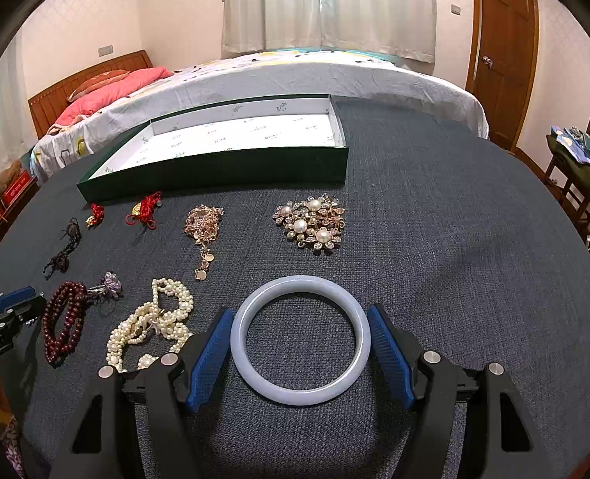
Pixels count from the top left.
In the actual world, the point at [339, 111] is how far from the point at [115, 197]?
0.377 m.
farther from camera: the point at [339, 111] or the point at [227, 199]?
The point at [339, 111].
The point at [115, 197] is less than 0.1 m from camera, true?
No.
